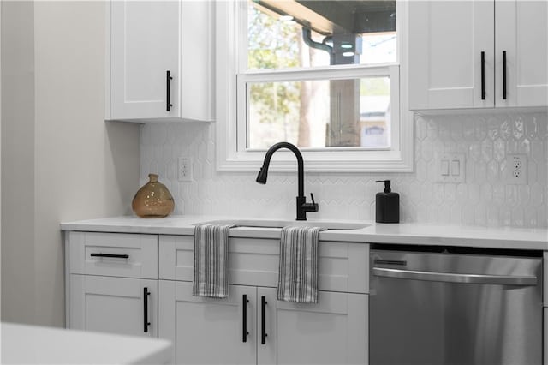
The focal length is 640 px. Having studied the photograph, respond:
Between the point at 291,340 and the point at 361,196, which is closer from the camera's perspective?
the point at 291,340

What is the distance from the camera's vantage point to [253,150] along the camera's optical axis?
3316 mm

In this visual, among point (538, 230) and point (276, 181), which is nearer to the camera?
point (538, 230)

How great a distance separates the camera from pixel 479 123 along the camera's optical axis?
2.87 metres

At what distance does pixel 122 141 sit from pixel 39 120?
634 mm

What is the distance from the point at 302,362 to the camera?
2.51 m

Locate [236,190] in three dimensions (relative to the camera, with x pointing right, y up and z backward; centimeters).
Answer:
(-19, -4, -330)

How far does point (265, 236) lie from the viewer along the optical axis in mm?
2557

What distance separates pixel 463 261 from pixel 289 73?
1.44 meters

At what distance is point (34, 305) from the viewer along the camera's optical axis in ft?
8.91

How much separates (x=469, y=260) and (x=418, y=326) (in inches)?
11.9

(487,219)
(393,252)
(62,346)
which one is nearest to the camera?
(62,346)

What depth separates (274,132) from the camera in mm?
3361

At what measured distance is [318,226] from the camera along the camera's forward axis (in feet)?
9.80

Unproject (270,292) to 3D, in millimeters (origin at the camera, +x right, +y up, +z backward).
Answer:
(-15, -441, -2555)

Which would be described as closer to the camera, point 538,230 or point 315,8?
point 538,230

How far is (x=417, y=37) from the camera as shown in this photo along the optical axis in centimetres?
262

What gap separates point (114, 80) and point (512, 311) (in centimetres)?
211

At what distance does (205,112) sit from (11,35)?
1010mm

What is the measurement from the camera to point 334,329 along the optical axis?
2455mm

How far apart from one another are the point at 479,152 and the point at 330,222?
75cm

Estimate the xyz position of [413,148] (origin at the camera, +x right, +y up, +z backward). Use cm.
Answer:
(65, 16, -296)

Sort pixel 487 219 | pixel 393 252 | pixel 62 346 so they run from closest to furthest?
1. pixel 62 346
2. pixel 393 252
3. pixel 487 219
